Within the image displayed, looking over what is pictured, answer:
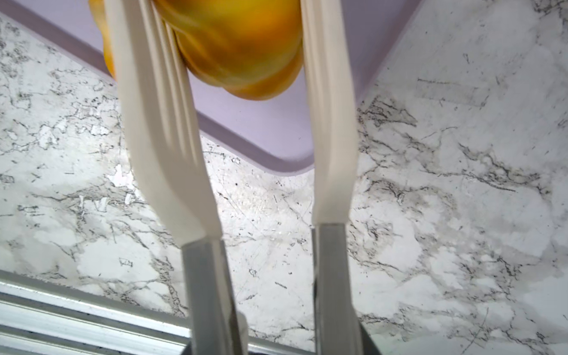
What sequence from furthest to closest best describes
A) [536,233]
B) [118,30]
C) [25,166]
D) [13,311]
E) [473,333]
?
[473,333]
[536,233]
[13,311]
[25,166]
[118,30]

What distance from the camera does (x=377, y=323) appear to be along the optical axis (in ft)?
0.897

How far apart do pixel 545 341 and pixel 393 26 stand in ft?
1.121

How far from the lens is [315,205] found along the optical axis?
72mm

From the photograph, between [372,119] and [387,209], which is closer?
[372,119]

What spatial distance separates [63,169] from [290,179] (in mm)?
157

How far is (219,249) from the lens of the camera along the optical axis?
7.3 centimetres

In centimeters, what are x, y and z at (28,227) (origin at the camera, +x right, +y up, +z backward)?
(-18.4, -3.3, -20.9)

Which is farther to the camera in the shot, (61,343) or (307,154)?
(61,343)

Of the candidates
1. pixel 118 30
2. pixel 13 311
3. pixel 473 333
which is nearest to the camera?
pixel 118 30

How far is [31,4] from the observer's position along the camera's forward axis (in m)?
0.161

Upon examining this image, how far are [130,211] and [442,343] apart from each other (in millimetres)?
308

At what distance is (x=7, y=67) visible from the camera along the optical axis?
17.3 cm

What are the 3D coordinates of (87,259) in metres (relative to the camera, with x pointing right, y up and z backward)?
(-0.150, -0.058, -0.222)

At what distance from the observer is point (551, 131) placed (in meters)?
0.226

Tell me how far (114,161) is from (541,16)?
1.020ft

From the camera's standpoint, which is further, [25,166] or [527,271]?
[527,271]

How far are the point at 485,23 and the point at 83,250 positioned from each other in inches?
12.84

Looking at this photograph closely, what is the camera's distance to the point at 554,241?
26.3cm

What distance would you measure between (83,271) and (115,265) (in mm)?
24

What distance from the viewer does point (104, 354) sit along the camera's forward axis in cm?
25.6

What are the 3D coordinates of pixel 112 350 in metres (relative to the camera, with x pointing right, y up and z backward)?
(-0.148, -0.138, -0.255)

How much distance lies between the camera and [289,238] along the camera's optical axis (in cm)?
23.3
